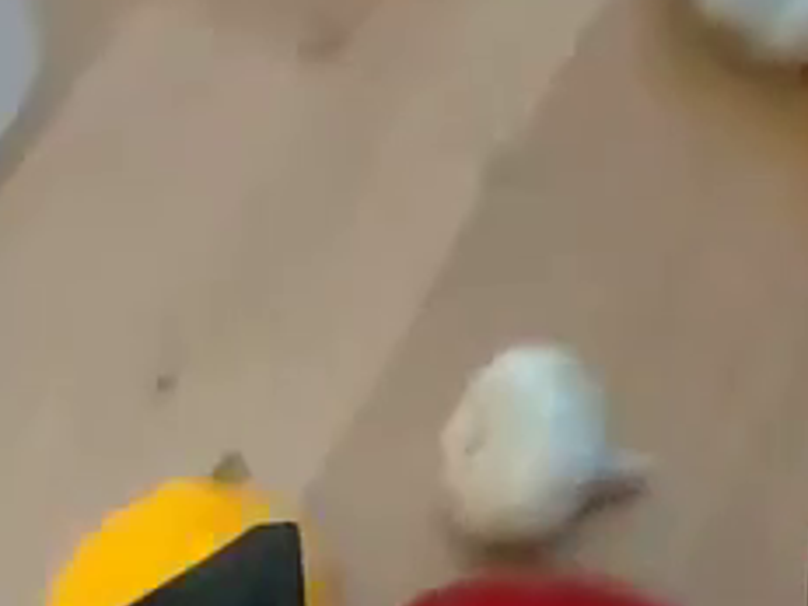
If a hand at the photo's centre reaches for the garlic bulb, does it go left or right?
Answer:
right
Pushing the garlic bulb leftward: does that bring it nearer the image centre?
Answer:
yes
